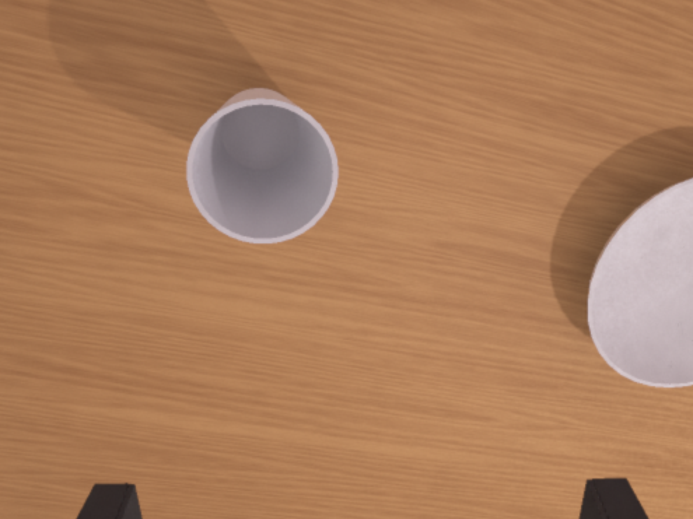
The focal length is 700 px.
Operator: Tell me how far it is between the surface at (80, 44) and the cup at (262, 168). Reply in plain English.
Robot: I get 0.137 m.
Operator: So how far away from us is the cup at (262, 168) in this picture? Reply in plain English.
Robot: That's 0.483 m.
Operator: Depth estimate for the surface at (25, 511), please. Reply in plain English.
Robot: Maybe 0.576 m.
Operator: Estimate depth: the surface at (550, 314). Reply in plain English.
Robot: Depth: 0.567 m.
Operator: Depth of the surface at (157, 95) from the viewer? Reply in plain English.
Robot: About 0.458 m from the camera.
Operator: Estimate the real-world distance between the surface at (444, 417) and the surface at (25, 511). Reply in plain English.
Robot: 0.352 m
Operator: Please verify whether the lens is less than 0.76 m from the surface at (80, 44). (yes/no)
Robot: Yes
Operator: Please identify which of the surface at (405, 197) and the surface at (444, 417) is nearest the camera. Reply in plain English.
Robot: The nearer one is the surface at (405, 197).
